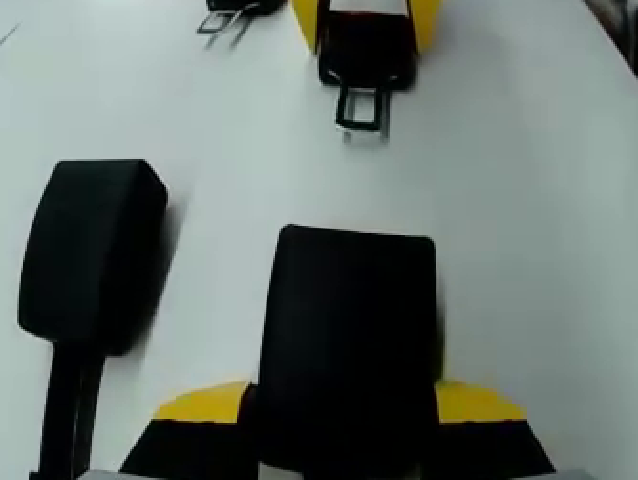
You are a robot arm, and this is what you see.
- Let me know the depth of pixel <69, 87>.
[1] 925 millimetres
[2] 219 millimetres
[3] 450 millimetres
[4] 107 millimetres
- [2] 219 millimetres
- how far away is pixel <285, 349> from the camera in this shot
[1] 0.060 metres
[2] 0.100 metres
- [2] 0.100 metres
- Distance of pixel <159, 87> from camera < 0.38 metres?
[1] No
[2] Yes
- [2] Yes
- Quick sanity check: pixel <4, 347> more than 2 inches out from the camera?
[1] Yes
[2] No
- [1] Yes
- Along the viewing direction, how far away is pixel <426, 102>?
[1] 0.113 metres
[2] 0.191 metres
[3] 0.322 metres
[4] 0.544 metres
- [2] 0.191 metres
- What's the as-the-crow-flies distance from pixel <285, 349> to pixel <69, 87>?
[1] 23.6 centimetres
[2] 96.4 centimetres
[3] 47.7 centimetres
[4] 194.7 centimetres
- [1] 23.6 centimetres
